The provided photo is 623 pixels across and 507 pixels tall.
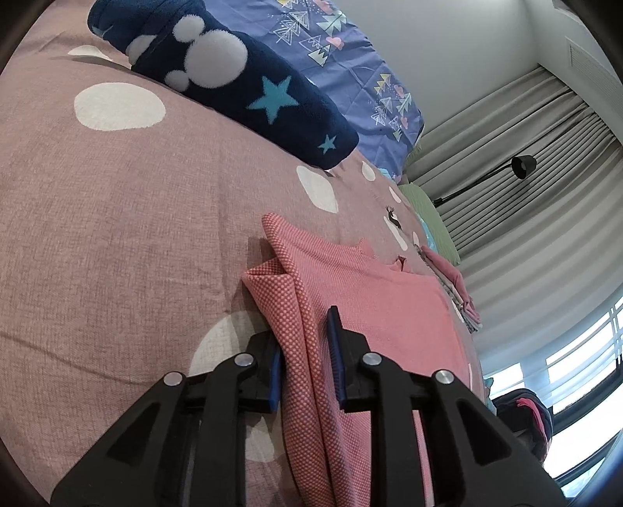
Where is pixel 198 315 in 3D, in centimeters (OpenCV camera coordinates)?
(-4.3, 2.5, 8.3)

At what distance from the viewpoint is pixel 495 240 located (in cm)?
105.0

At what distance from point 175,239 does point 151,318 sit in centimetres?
3.7

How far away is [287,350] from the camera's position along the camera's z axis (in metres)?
0.088

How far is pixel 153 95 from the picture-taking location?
11.8cm

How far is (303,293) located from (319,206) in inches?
4.89

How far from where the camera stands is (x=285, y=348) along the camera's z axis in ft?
0.290

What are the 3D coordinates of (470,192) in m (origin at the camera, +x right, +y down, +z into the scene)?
(0.972, -0.358, 1.171)

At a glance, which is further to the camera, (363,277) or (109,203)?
(363,277)

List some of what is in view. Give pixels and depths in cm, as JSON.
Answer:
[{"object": "navy blanket", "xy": [233, 86], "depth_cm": 18.1}, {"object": "bed", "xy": [116, 234], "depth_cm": 6.9}]

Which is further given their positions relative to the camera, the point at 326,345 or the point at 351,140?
the point at 351,140

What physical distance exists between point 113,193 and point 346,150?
285 millimetres

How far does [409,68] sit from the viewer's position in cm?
94.8

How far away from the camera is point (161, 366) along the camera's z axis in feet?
0.200

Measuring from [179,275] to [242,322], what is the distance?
0.034 metres

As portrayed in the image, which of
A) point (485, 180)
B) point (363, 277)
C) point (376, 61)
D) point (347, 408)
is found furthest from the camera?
point (485, 180)

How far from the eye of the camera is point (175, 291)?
0.262 feet

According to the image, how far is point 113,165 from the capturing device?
77 millimetres
